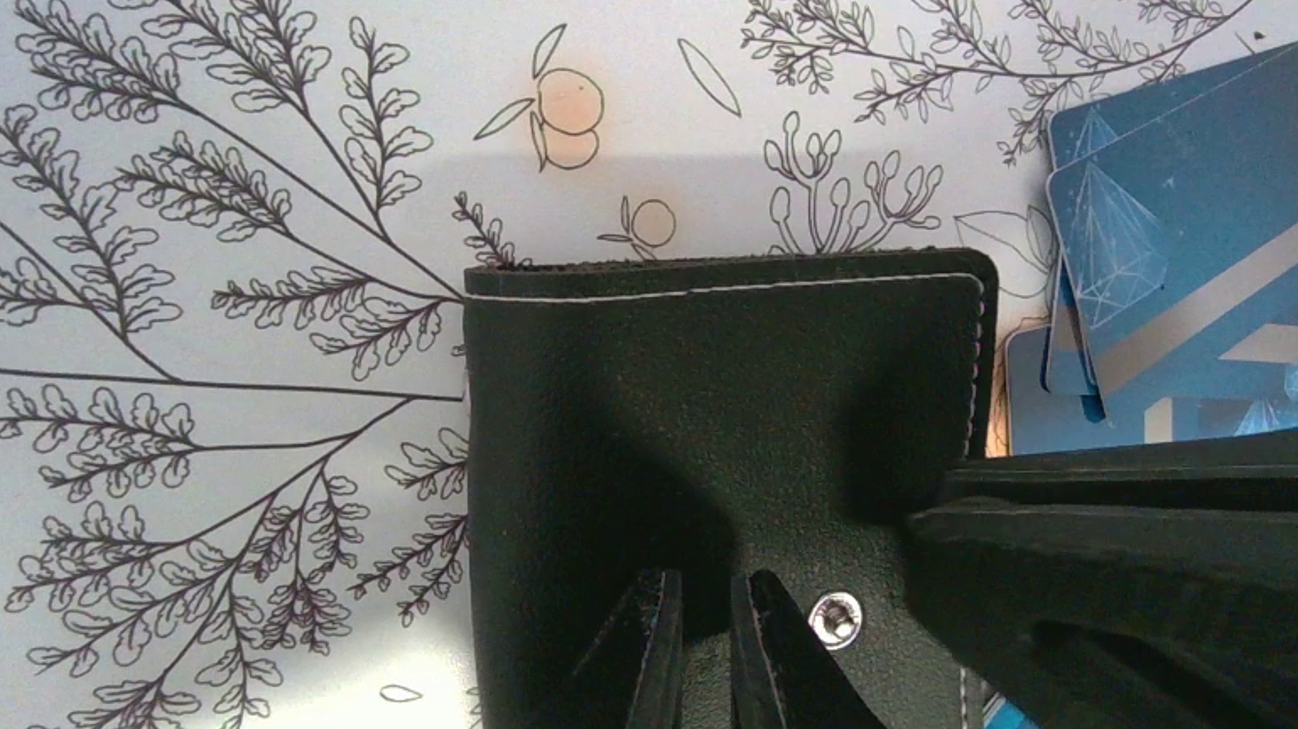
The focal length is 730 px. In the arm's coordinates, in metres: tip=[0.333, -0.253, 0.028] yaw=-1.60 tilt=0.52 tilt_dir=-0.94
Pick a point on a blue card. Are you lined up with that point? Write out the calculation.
Blue card: pixel (1195, 211)
Where the gripper would land: (703, 603)
Gap right in the picture ≈ 0.118 m
Gap up in the picture ≈ 0.053 m
Picture right, in the arm's axes = (cos(yaw), sin(yaw)) = (cos(-1.60), sin(-1.60)) = (-0.029, -1.000)
Picture up, in the arm's axes = (-sin(yaw), cos(yaw)) = (1.000, -0.029)
Move = gap right × picture right + gap up × picture up = 0.118 × (-0.029, -1.000) + 0.053 × (1.000, -0.029) = (0.050, -0.120) m
New position = tip + move = (0.333, -0.253) + (0.050, -0.120) = (0.383, -0.373) m
Distance to move = √(0.050² + (-0.120)²) = 0.130 m
Lined up (within 0.02 m)? 0.130 ≥ 0.02, so no
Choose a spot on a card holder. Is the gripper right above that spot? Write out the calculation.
Card holder: pixel (735, 405)
Where the gripper would land: (703, 603)
Gap right in the picture ≈ 0.004 m
Gap up in the picture ≈ 0.027 m
Picture right, in the arm's axes = (cos(yaw), sin(yaw)) = (cos(-1.60), sin(-1.60)) = (-0.029, -1.000)
Picture up, in the arm's axes = (-sin(yaw), cos(yaw)) = (1.000, -0.029)
Move = gap right × picture right + gap up × picture up = 0.004 × (-0.029, -1.000) + 0.027 × (1.000, -0.029) = (0.027, -0.005) m
New position = tip + move = (0.333, -0.253) + (0.027, -0.005) = (0.360, -0.258) m
Distance to move = √(0.027² + (-0.005)²) = 0.027 m
Lined up (within 0.02 m)? 0.027 ≥ 0.02, so no
